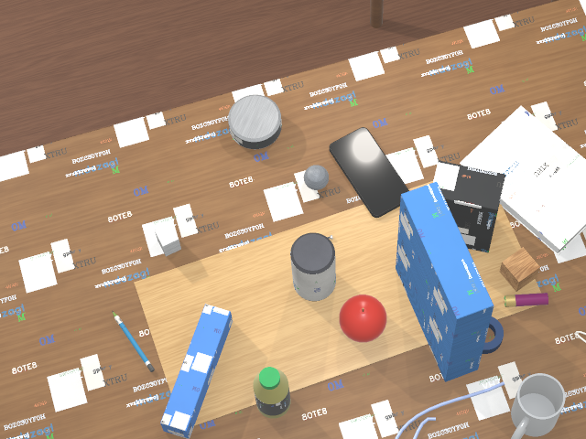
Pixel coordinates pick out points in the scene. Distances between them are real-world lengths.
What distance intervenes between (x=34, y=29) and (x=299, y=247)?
1388 mm

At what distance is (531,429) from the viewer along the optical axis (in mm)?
2191

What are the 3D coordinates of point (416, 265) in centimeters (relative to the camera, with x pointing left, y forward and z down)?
(-17.6, 215.5, 6.6)

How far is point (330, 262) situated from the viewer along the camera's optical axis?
2213 mm

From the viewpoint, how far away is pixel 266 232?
2368 mm

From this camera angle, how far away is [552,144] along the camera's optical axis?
2.38 metres

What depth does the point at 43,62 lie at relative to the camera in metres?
3.35

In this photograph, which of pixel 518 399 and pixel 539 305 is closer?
pixel 518 399

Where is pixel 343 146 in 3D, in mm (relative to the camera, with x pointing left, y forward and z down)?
(-81, 2412, -116)

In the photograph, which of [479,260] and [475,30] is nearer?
[479,260]

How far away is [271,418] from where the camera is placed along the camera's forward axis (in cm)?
224.6

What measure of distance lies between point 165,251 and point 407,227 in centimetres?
42.7

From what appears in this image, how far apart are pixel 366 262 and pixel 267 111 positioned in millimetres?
296

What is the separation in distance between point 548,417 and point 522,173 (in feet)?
1.38

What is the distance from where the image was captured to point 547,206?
234.2 cm

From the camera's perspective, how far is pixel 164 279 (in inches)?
92.16

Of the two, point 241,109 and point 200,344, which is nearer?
point 200,344
